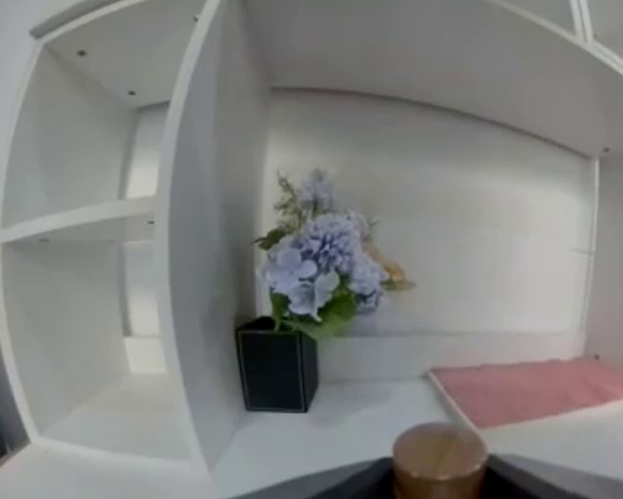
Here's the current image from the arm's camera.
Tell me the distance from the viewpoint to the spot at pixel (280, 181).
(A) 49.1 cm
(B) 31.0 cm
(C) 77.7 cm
A
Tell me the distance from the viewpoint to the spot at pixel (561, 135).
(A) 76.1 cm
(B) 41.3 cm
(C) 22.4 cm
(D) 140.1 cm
B
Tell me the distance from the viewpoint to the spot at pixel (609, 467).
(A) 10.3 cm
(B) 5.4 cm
A
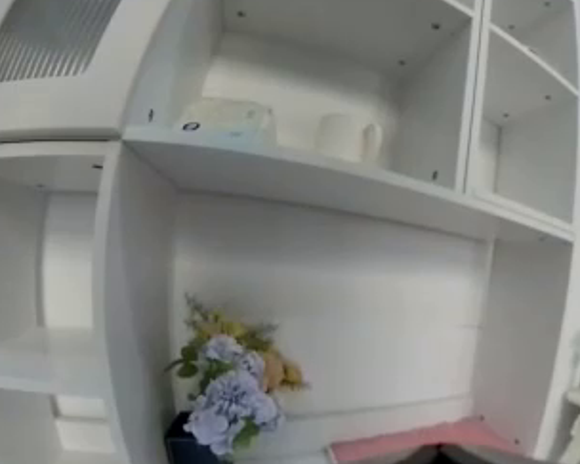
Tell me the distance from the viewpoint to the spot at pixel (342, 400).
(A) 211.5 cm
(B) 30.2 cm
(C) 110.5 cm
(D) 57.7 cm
D
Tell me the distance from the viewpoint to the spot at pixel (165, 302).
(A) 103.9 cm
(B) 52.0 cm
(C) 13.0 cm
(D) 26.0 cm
B
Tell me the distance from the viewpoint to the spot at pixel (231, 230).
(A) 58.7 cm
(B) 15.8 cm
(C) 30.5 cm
A
